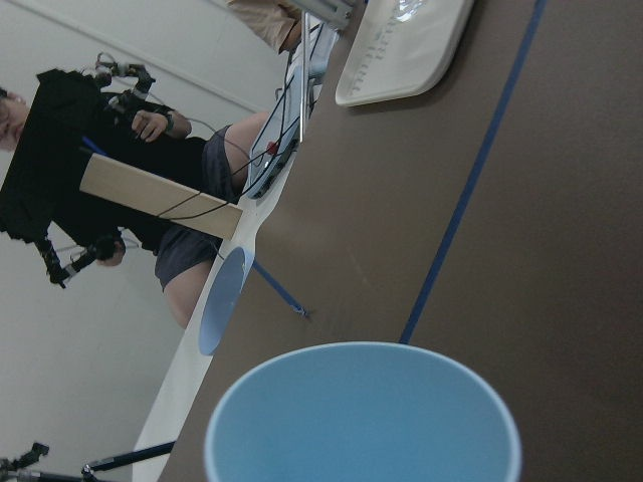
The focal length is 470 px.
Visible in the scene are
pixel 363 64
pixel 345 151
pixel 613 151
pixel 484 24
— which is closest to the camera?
pixel 613 151

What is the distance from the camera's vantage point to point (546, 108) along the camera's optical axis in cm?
33.9

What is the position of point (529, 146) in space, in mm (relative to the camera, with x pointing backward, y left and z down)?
(-333, -148, -70)

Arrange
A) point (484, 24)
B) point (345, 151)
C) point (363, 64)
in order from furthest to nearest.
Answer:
point (363, 64) → point (345, 151) → point (484, 24)

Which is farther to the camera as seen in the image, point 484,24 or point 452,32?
point 452,32

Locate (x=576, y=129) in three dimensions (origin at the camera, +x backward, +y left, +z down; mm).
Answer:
(-306, -167, -75)

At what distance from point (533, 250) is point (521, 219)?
2.8cm

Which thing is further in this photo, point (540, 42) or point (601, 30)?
point (540, 42)

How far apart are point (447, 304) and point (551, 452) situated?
0.119m

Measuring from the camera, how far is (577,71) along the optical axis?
1.087 feet

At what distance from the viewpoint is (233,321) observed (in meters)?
0.614

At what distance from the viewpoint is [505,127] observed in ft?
1.200

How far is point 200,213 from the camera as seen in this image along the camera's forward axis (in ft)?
3.086

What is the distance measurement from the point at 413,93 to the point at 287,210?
9.55 inches

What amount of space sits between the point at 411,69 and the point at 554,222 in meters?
0.338

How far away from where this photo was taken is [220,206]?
37.41 inches

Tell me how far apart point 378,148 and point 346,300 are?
20.0 centimetres

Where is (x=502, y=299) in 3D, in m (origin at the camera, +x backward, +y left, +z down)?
(-0.283, -0.110, 0.034)

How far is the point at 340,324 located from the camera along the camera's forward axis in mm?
410

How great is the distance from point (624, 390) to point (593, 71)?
0.727 ft

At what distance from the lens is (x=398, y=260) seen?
1.278 feet

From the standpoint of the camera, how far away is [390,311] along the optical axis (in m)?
0.363
